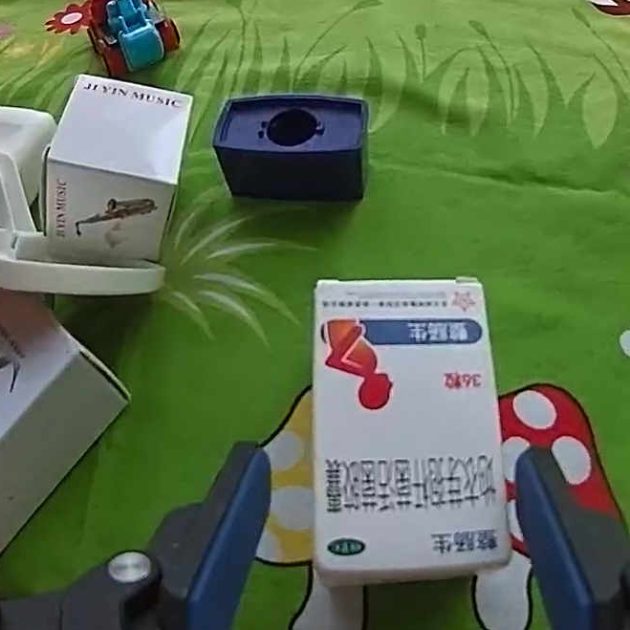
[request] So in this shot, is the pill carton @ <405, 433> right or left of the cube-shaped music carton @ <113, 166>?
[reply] right
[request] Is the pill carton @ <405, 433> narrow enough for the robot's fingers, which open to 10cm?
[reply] yes
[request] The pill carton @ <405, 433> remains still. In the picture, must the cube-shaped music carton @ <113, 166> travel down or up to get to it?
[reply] down
